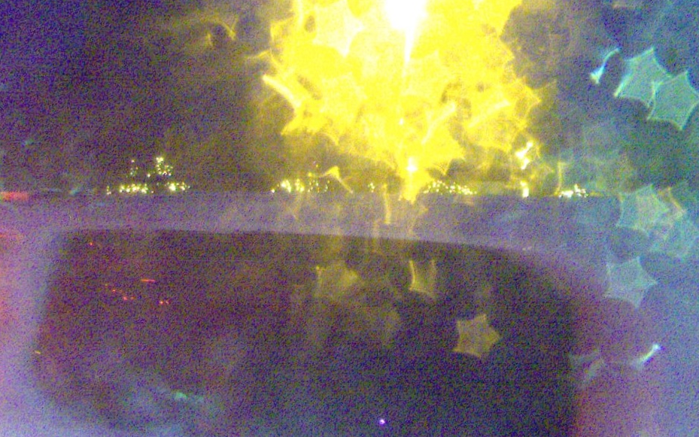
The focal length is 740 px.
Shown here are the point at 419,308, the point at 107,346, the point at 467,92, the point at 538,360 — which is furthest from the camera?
the point at 107,346

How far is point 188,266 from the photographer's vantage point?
1892 millimetres

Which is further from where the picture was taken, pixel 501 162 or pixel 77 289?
pixel 77 289

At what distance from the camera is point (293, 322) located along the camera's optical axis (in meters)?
1.73

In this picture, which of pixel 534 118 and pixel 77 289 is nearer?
pixel 534 118

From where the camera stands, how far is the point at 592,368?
1.18m

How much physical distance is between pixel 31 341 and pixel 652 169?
5.48 feet

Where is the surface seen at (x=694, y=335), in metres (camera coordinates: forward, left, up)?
(1.11, -0.53, -0.17)

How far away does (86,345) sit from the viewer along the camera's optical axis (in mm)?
2024

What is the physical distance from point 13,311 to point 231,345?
777 mm

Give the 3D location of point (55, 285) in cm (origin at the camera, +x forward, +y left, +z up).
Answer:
(216, 85, -19)

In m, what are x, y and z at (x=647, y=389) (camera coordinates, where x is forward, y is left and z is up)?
(1.21, -0.50, -0.27)

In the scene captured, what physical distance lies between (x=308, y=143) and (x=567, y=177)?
0.63m

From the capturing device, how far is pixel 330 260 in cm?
166

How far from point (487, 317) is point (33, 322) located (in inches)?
53.3

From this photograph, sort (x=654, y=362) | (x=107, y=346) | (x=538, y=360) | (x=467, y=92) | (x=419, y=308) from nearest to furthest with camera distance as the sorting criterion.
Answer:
1. (x=654, y=362)
2. (x=538, y=360)
3. (x=419, y=308)
4. (x=467, y=92)
5. (x=107, y=346)

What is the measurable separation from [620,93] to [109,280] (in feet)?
4.63

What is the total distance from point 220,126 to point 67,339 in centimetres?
71

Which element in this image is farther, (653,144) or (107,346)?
(107,346)

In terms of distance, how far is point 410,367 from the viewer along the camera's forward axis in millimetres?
1669

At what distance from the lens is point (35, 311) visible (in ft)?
6.96

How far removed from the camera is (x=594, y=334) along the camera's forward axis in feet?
4.21

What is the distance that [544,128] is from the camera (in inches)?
58.5
